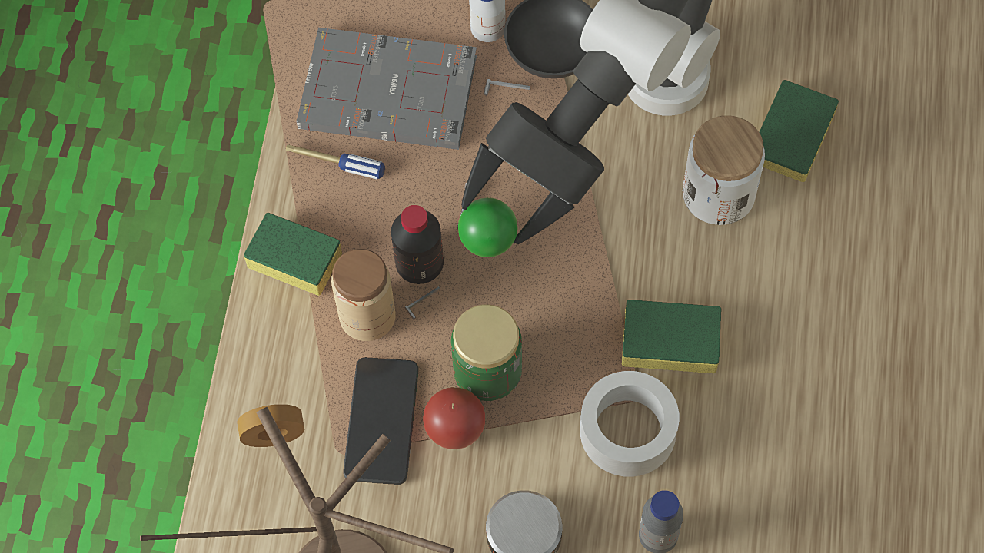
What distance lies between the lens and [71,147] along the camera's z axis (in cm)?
328.9

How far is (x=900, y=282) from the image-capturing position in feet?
7.26

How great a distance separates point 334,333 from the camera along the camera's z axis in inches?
86.32

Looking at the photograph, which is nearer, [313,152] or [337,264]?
[337,264]

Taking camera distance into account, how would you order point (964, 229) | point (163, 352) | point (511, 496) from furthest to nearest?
point (163, 352)
point (964, 229)
point (511, 496)

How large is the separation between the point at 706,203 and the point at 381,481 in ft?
1.67

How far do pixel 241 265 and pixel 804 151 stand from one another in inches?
27.48

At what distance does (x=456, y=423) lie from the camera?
2075 mm

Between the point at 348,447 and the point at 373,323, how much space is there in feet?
0.48

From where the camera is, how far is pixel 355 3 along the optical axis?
2393mm

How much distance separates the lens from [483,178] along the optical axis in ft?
6.71

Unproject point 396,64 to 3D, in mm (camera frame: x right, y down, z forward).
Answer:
(-120, -267, 2331)

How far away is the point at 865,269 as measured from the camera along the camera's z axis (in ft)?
7.29

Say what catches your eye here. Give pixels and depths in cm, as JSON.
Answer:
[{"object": "ball", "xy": [487, 227], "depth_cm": 204.0}, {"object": "phone", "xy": [380, 414], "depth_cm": 213.9}]

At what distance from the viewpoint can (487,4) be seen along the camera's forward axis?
2298mm

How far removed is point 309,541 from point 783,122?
77.1 centimetres

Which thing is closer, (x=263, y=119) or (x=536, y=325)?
(x=536, y=325)

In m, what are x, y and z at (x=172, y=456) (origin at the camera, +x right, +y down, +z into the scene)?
(-0.523, 0.295, 3.035)
